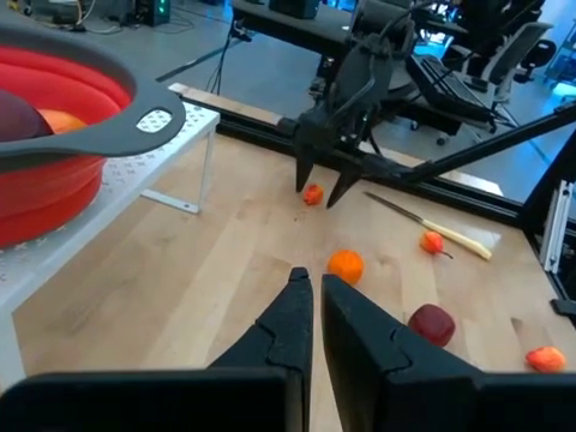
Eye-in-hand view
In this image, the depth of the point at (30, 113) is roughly 0.17 m.
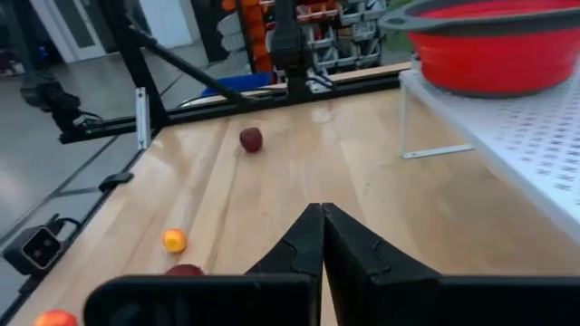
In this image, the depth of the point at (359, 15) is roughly 2.08 m.
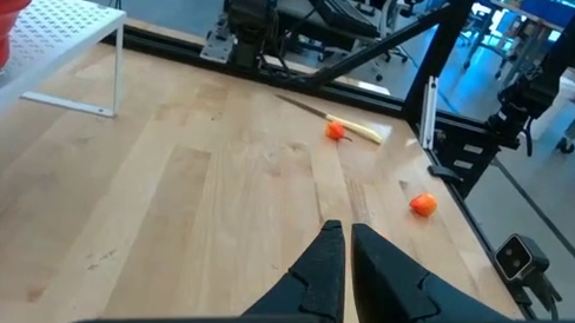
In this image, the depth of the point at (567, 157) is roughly 3.40 m.
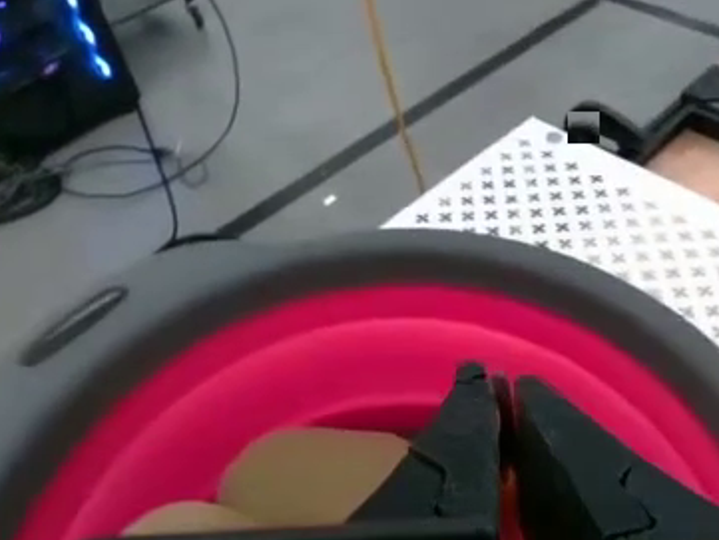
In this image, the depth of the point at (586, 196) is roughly 0.31 m.
